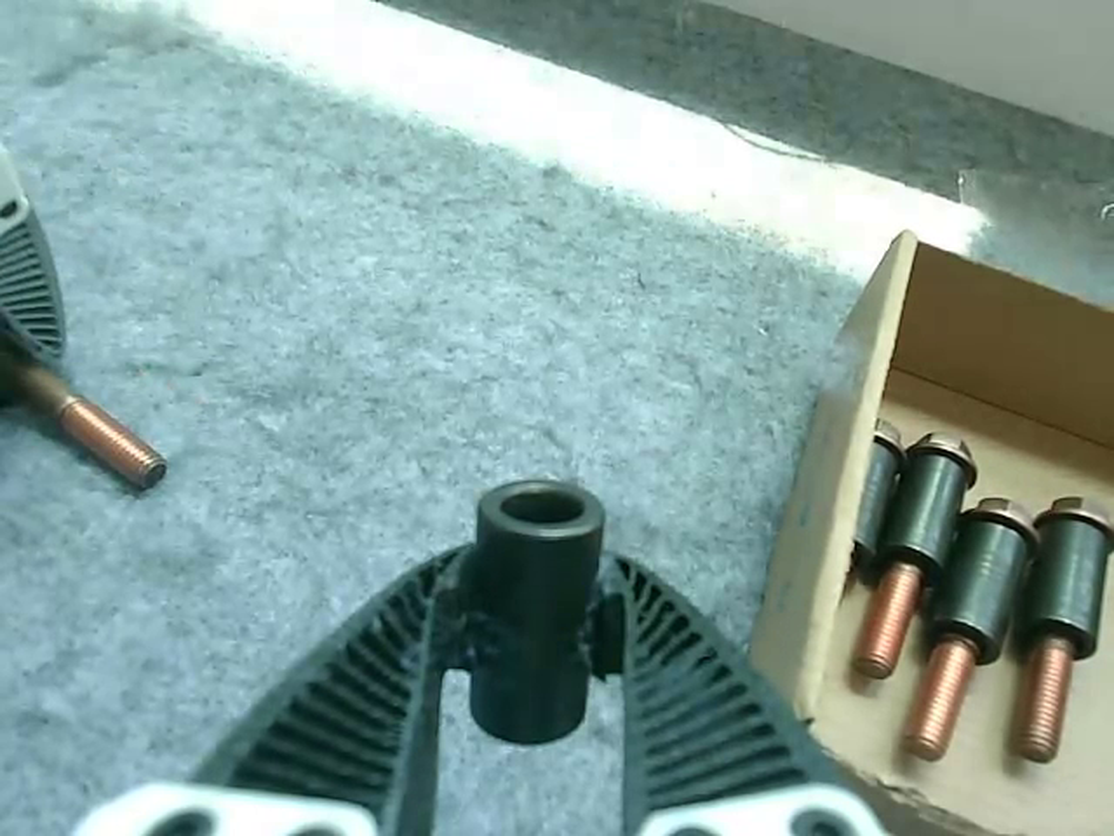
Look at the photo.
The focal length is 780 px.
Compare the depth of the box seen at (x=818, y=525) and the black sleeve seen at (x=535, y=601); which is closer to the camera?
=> black sleeve
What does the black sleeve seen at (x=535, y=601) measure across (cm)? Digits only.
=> 1.8
